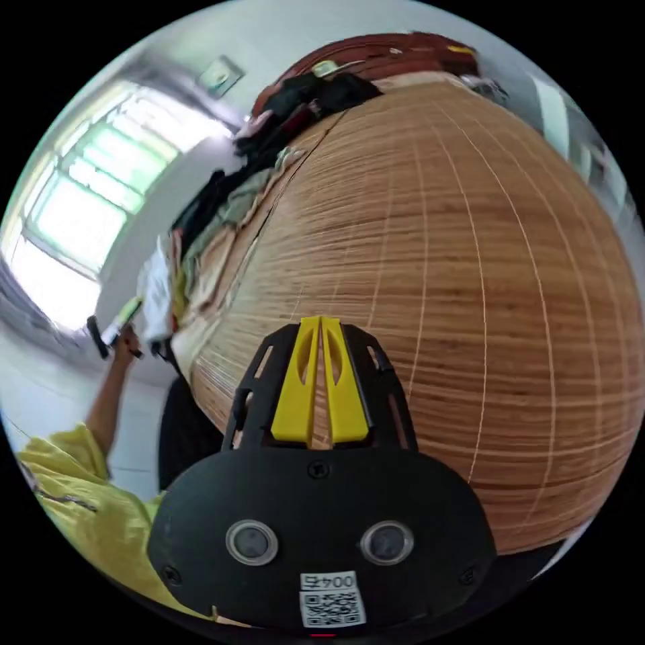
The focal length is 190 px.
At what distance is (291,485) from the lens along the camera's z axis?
0.04m
